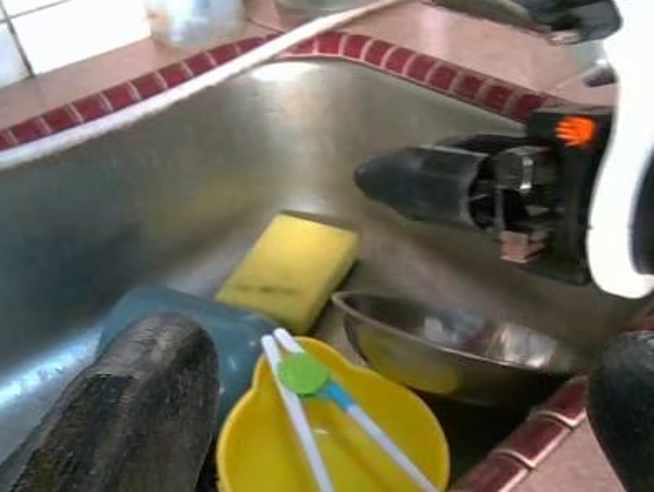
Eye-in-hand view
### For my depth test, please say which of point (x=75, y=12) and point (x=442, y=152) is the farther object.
point (x=75, y=12)

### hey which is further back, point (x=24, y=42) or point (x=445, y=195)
point (x=24, y=42)

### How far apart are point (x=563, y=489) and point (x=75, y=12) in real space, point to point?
0.423 m

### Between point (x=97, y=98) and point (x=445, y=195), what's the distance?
0.263 m

